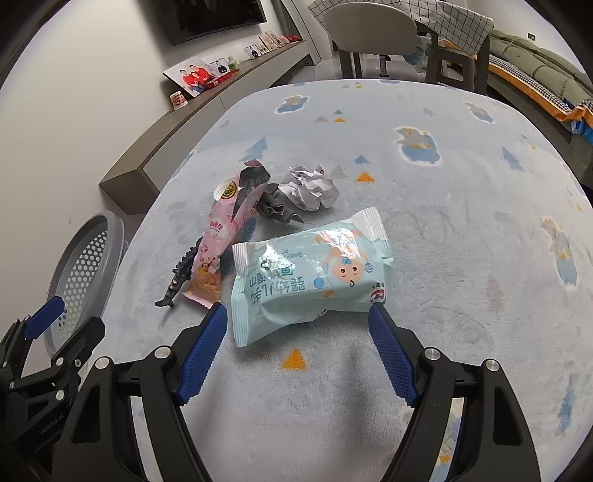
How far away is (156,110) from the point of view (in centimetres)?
78.6

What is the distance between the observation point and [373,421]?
10.3 cm

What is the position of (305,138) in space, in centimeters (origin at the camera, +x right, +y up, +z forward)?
(1.1, 14.8, 26.7)

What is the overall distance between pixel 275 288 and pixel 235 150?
0.801 ft

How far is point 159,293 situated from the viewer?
186 mm

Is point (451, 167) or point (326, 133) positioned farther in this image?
point (326, 133)

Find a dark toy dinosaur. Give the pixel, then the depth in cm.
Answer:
(182, 274), 16.6 cm

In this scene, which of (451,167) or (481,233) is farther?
(451,167)

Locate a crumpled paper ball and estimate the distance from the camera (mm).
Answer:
(311, 187), 179 mm

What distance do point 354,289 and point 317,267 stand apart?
24mm

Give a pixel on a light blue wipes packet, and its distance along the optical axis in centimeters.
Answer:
(311, 274), 12.5 centimeters

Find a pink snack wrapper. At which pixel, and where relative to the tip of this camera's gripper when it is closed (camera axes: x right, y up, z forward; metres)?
[222,241], offset (-0.055, 0.045, 0.029)

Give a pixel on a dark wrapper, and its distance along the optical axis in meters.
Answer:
[274, 210], 0.183 meters

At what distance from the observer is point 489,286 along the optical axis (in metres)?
0.125

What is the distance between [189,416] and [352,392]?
0.388ft

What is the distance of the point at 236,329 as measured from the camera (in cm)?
13.5

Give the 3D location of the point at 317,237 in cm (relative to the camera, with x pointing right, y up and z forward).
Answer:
(1.2, 1.0, 13.6)

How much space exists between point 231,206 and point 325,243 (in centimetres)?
7.8

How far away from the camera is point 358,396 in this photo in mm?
114

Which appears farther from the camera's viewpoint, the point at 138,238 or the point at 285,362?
the point at 138,238

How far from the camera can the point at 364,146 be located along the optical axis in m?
0.235

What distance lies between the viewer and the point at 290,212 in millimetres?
177

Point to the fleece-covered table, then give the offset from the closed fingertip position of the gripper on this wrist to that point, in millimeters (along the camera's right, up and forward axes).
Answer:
(445, 223), offset (124, 62, 34)
